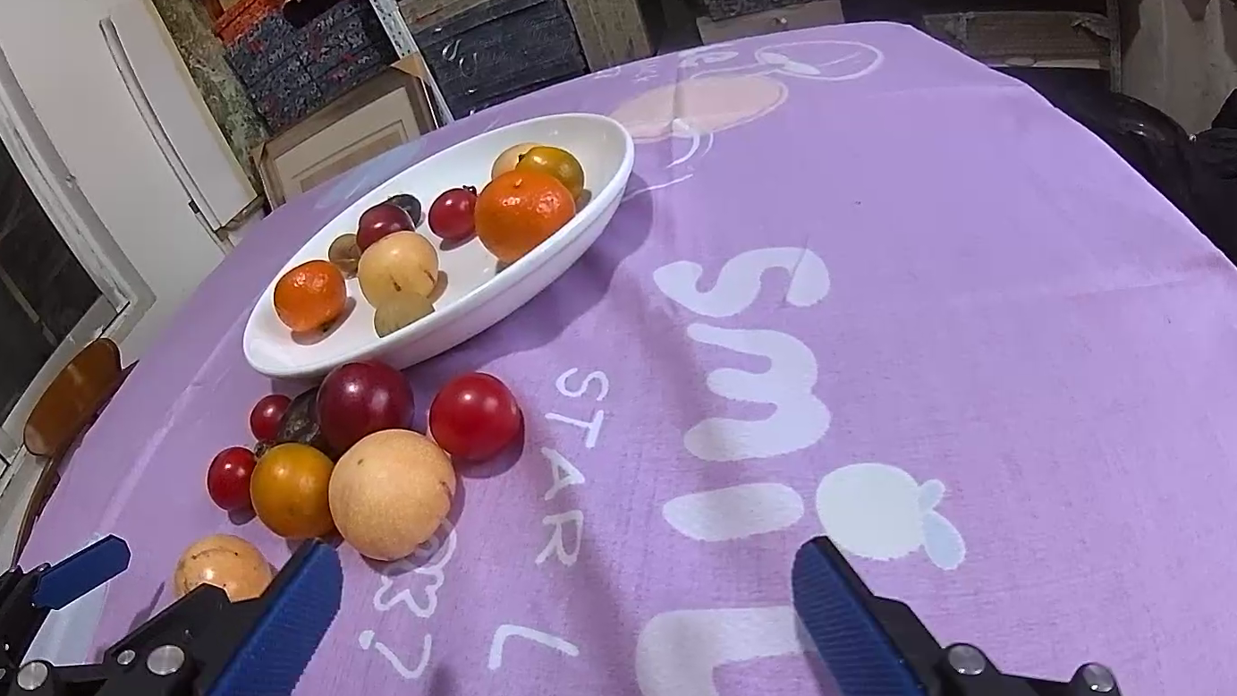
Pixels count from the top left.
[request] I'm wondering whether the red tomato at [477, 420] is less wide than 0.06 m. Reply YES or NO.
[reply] YES
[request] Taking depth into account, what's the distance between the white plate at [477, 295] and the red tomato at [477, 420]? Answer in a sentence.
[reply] I get 0.053 m.
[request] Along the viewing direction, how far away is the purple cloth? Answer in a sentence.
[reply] That's 0.180 m.
